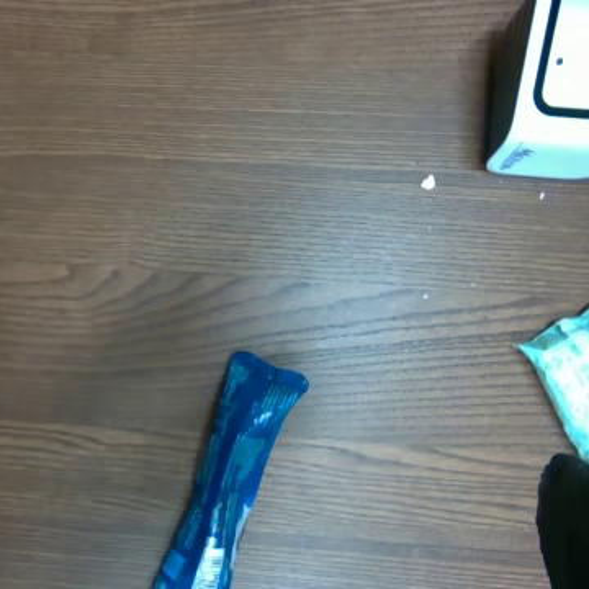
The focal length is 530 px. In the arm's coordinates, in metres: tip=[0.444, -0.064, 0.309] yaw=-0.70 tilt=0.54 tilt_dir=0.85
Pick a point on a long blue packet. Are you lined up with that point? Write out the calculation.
Long blue packet: pixel (265, 390)
Spot straight below the gripper: (244, 378)
Error right in the picture: about 0.015 m
Error up in the picture: about -0.007 m
Picture right, in the arm's axes = (cos(yaw), sin(yaw)) = (cos(-0.70), sin(-0.70)) = (0.765, -0.644)
Picture up, in the arm's axes = (-sin(yaw), cos(yaw)) = (0.644, 0.765)
Move = error right * picture right + error up * picture up = 0.015 * (0.765, -0.644) + (-0.007) * (0.644, 0.765) = (0.007, -0.015) m
New position = tip + move = (0.444, -0.064) + (0.007, -0.015) = (0.451, -0.079) m
Distance to move = sqrt(0.007^2 + (-0.015)^2) = 0.017 m
Lined up (within 0.02 m)? 0.017 < 0.02, so yes
